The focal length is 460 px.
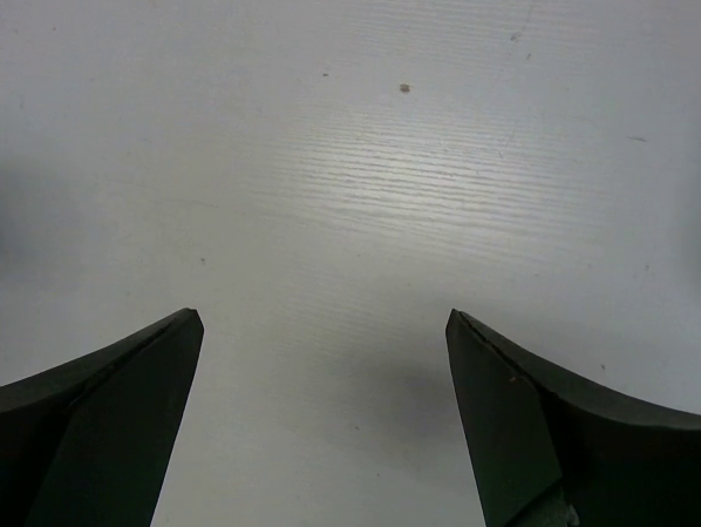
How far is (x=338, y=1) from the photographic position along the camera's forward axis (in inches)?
12.27

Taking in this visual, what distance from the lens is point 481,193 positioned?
0.971 feet

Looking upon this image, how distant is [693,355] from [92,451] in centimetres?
31.6

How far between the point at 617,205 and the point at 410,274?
5.18 inches

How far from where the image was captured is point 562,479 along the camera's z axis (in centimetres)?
7.4

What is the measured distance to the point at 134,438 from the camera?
0.10 metres

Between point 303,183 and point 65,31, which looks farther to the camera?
point 65,31

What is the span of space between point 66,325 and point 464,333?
0.36 metres

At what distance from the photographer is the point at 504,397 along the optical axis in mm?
100

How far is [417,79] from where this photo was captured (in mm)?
302

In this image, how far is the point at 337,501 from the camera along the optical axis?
323mm

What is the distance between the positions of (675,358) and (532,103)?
0.18m

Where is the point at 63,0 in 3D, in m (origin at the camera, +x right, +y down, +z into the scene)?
(-0.226, -0.207, 0.358)

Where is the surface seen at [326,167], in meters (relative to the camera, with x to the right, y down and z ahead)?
(-0.017, -0.066, 0.317)

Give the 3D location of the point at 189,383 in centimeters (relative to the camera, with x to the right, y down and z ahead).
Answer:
(-4.8, 3.6, 13.6)

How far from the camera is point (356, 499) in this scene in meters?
0.32

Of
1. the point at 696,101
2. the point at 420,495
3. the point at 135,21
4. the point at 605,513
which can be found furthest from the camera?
the point at 135,21

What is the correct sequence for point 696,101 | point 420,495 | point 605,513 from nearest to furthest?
point 605,513 < point 696,101 < point 420,495

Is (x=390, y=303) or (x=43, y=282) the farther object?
(x=43, y=282)

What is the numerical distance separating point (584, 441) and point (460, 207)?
24.3 centimetres

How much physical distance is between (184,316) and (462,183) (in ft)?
0.70

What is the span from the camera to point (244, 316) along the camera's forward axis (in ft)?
1.09

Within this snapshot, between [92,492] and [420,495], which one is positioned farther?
[420,495]
